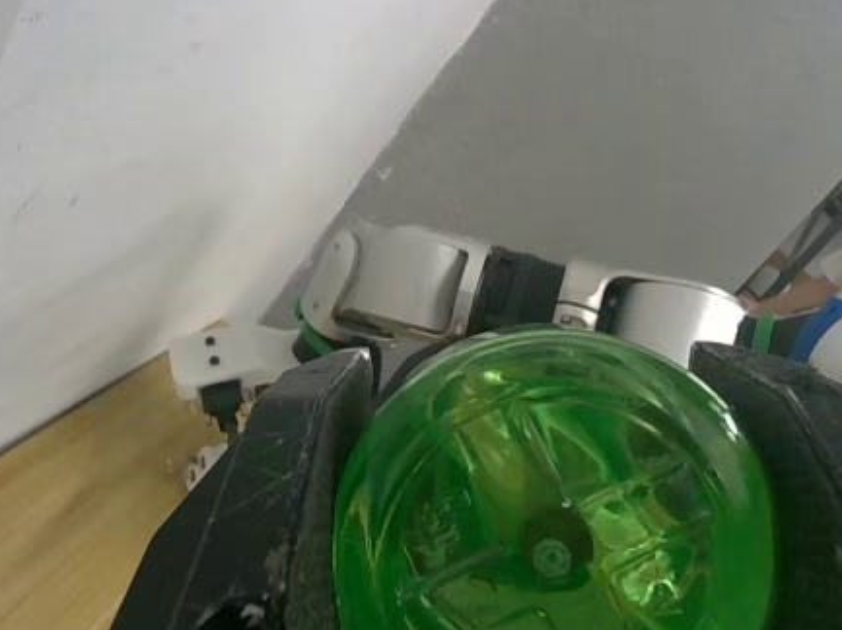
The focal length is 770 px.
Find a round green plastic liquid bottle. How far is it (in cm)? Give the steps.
Location: (553, 516)
Endpoints: (335, 550), (771, 550)
Apparent size = 771 - 335 = 436 px
True size ≈ 4.2 cm
Depth = focal length × true size / apparent size = 770 × 4.2 / 436 = 7.4 cm
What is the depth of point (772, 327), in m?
0.360
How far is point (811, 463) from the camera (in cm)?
6.8
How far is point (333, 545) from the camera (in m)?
0.076
